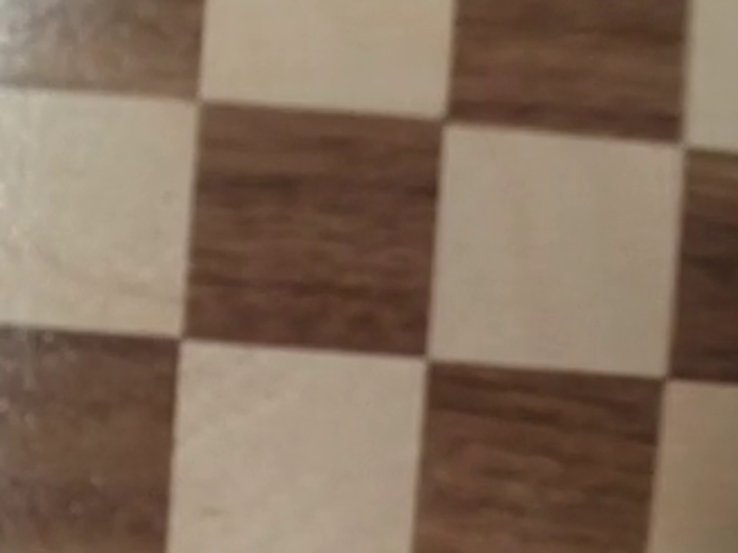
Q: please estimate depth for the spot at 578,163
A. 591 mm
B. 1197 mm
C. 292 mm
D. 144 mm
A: D
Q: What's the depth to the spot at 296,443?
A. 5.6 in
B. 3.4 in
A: A
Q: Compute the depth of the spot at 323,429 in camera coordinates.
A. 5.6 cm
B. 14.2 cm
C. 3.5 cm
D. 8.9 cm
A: B
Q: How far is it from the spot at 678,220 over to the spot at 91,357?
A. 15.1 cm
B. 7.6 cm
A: B
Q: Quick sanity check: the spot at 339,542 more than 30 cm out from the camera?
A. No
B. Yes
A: A
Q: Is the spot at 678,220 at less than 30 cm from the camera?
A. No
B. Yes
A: B
